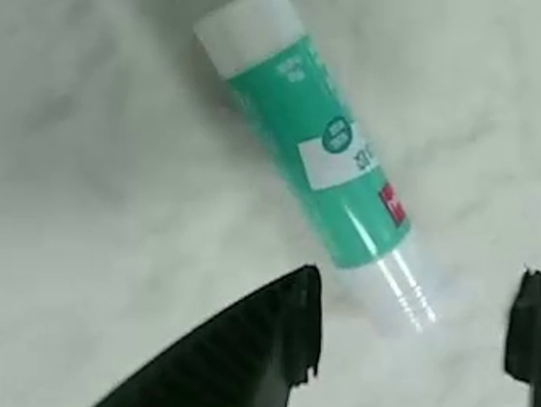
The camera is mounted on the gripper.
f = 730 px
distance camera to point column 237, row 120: 15.3 centimeters
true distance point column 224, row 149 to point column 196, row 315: 3.5 centimeters
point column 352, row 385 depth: 17.0 centimeters
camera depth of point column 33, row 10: 13.9 centimeters
